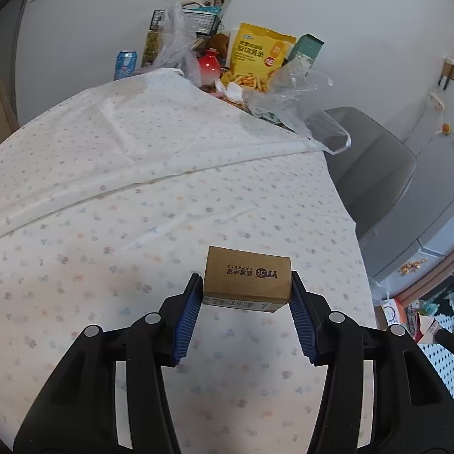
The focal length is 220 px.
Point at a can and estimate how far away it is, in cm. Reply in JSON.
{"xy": [125, 62], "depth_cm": 41.8}
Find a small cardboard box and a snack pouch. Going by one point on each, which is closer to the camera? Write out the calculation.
Small cardboard box: pixel (240, 279), depth ≈ 10.6 cm
Snack pouch: pixel (260, 51), depth ≈ 55.0 cm
Depths: 10.6 < 55.0
Closer: small cardboard box
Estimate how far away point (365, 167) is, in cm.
64.7
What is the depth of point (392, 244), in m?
0.956
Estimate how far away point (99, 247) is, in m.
0.170
